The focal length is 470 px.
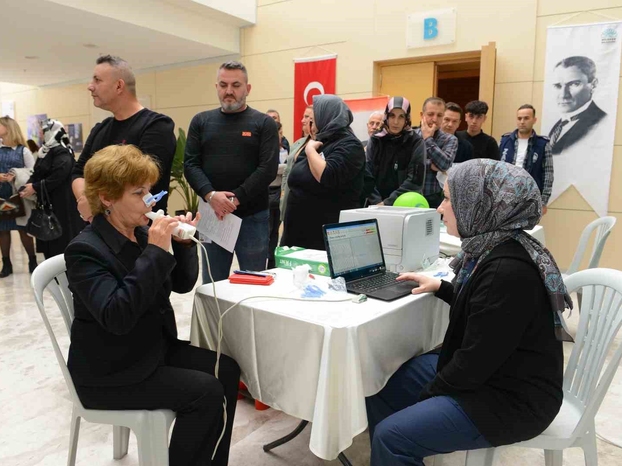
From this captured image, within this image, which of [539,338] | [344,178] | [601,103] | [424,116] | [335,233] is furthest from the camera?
[601,103]

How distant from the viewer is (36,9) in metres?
4.95

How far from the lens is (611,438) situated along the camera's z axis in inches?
83.6

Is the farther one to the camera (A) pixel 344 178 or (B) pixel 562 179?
(B) pixel 562 179

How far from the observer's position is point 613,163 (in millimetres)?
4656

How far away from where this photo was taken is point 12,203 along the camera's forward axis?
15.4 ft

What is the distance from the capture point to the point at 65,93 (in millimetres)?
9228

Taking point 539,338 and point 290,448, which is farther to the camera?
point 290,448

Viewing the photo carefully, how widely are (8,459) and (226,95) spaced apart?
6.46 feet

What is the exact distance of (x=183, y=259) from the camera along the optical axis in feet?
5.50

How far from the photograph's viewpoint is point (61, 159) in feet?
14.5

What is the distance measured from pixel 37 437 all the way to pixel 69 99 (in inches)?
341

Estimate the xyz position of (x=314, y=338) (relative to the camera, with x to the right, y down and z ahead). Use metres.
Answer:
(0.01, 0.31, 1.39)

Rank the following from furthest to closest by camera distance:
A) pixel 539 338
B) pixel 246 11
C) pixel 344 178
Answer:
1. pixel 246 11
2. pixel 344 178
3. pixel 539 338

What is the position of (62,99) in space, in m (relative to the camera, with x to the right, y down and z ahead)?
(-4.94, -2.66, 9.31)

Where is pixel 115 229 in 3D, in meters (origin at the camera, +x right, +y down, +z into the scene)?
(-0.61, -0.01, 1.45)

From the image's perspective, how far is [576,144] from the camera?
4765 mm

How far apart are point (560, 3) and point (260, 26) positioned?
149 inches

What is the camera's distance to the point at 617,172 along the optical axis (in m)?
4.66

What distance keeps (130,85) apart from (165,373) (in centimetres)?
144

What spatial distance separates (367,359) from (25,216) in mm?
4612

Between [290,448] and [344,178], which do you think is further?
[344,178]

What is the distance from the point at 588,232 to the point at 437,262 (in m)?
1.44
